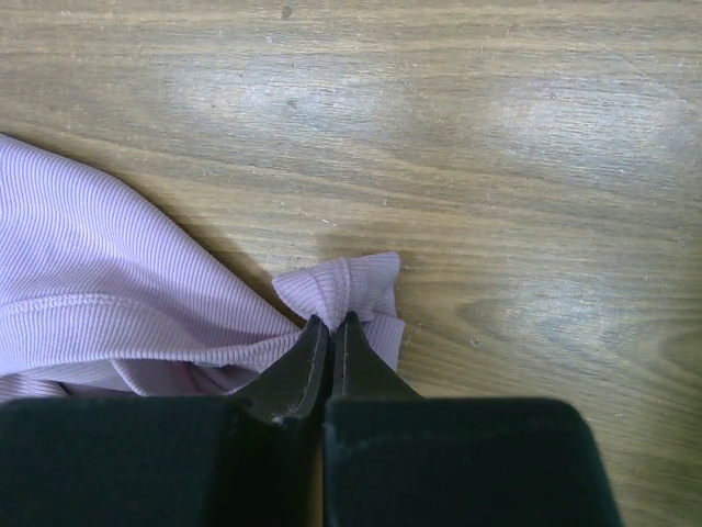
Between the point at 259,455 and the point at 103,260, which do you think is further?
the point at 103,260

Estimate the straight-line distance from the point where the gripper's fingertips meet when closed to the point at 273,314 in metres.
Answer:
0.028

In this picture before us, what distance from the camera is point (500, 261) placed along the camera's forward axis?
154 millimetres

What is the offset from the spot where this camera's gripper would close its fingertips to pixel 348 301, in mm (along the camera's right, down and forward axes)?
(4, -9, -14)

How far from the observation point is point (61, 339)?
14.6 cm

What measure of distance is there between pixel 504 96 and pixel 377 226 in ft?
0.200

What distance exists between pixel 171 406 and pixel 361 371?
0.202 feet

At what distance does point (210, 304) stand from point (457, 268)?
3.68 inches

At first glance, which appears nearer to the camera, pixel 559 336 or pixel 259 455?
pixel 259 455

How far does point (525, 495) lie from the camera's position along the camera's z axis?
0.097ft

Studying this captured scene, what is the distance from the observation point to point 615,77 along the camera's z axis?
133 millimetres

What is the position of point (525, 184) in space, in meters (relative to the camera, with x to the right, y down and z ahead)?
(0.058, -0.027, 0.146)

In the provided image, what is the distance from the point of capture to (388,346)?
16.0 cm

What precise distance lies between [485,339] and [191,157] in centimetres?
13.3

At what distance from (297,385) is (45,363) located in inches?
4.48

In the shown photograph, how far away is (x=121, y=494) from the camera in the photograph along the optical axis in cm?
3.0

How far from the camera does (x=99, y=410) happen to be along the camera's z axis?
3.4 centimetres

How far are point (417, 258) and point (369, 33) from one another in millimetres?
79

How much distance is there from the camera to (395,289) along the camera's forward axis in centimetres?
16.4

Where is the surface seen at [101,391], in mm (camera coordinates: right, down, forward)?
(-98, 49, 166)

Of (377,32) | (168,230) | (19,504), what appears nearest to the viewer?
(19,504)

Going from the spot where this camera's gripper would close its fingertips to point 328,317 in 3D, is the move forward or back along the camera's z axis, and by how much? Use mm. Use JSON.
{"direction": "back", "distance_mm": 19}

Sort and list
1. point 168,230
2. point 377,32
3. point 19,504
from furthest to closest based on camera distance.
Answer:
point 168,230, point 377,32, point 19,504

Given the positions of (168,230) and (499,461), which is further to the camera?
(168,230)

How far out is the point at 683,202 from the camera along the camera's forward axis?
13.8 cm

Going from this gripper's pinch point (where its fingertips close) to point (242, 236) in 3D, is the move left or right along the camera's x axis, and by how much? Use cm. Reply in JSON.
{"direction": "left", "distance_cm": 3.8}

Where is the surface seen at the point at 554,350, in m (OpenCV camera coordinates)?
(0.074, 0.031, 0.158)
